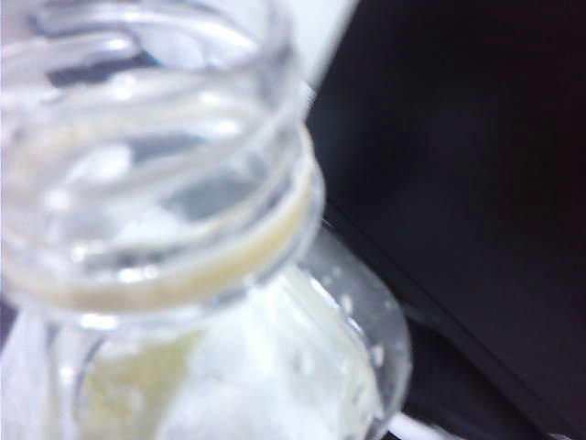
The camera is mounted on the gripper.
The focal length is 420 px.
Q: Out of the point at (359, 148) and the point at (555, 338), which one is the farther away?
A: Comparing the point at (359, 148) with the point at (555, 338), the object at greater depth is the point at (359, 148).
Q: how far between the point at (495, 74) and the point at (457, 54)
A: As the crow flies, the point at (495, 74) to the point at (457, 54) is 0.9 in.
Q: Estimate the real-world distance between the point at (422, 234) and the point at (359, 148).
A: The segment joining the point at (422, 234) and the point at (359, 148) has a length of 2.8 in.
Q: Give me the range from the camera to the point at (484, 307).
A: The point at (484, 307) sits 9.9 in from the camera.
